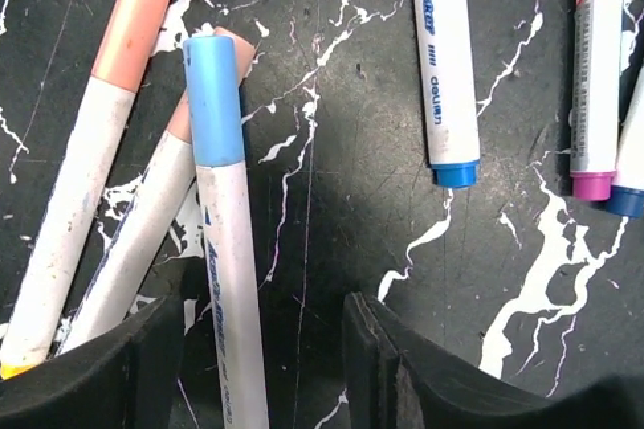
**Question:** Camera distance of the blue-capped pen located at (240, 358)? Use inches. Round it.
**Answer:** 6 in

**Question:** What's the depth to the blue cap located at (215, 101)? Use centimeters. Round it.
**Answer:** 12 cm

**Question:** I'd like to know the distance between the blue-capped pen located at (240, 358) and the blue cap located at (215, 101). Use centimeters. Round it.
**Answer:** 7 cm

